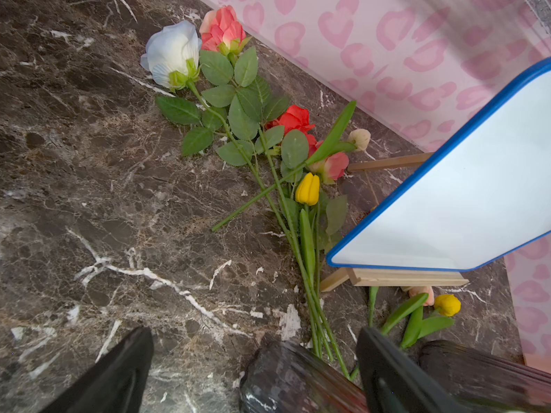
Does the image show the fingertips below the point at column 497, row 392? No
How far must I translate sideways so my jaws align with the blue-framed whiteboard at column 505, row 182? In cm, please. 21.3 right
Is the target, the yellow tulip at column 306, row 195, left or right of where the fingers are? right
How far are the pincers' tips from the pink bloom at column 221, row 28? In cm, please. 38.5
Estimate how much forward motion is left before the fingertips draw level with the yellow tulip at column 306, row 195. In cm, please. 24.5
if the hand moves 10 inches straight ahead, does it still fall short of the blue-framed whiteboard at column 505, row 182 No
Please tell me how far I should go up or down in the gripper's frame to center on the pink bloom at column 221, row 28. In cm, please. 15.3 up
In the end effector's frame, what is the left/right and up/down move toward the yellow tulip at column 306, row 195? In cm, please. 7.6 right / 5.0 down
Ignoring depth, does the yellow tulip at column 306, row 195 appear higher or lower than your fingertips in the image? Higher
